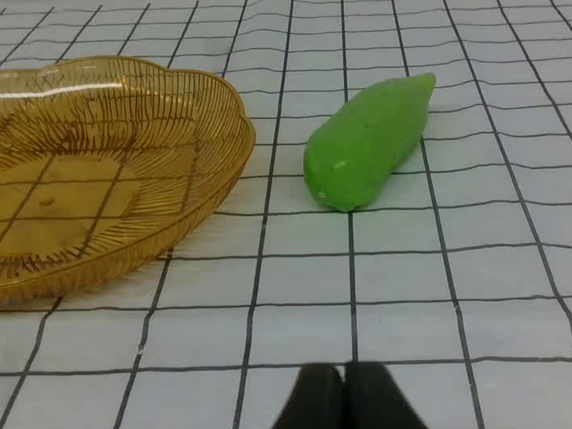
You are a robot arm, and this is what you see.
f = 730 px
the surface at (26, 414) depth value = 31 cm
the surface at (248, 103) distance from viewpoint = 54 cm
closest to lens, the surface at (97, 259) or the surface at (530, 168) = The surface at (97, 259)
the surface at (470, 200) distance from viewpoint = 42 cm
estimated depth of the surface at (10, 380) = 32 cm
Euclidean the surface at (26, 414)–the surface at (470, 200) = 26 cm
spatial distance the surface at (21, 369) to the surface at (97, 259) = 6 cm
